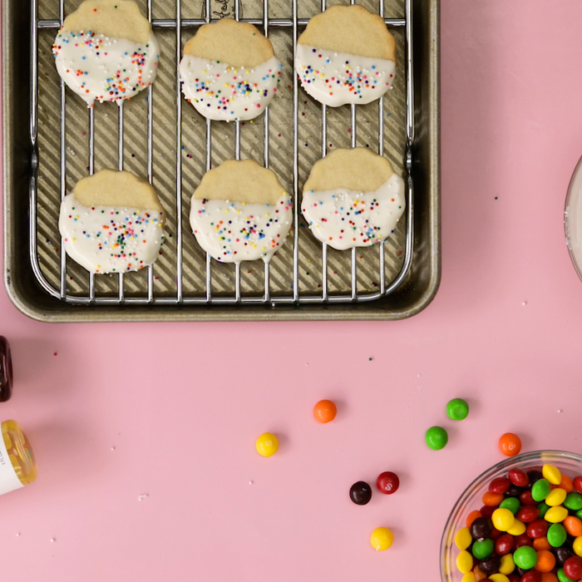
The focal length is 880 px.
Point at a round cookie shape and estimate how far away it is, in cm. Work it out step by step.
Position in the image: (112, 223)
Edges: (61, 204), (163, 240)
Apparent size = √((163 − 61)² + (240 − 204)²) = 108 px
Real size ≈ 6.0 cm
Depth = focal length × real size ÷ apparent size = 880 × 6.0 ÷ 108 = 48.9 cm
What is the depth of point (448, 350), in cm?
52.3
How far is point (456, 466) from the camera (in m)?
0.525
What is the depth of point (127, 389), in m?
0.518
